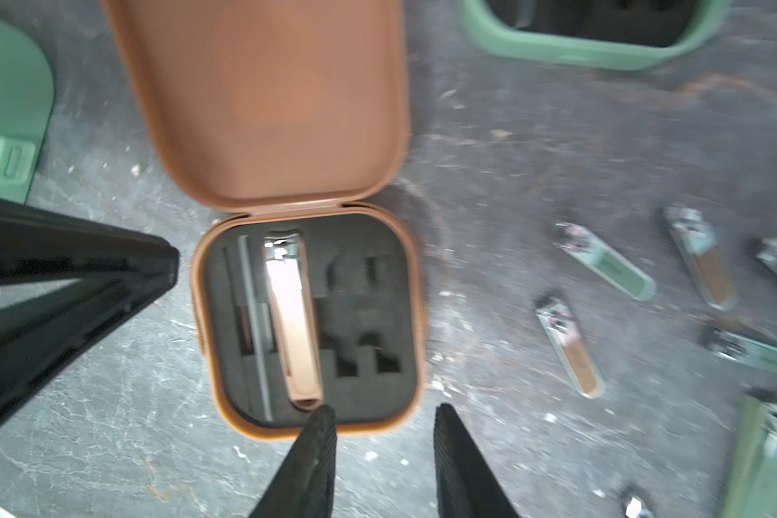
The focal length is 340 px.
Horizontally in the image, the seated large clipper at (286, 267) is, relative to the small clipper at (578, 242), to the left.
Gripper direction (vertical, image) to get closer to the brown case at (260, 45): up.
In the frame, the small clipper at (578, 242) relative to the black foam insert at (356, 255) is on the right.
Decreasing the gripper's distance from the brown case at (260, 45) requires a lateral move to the left.
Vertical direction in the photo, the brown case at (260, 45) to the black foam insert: down.
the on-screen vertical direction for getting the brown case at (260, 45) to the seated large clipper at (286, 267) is down
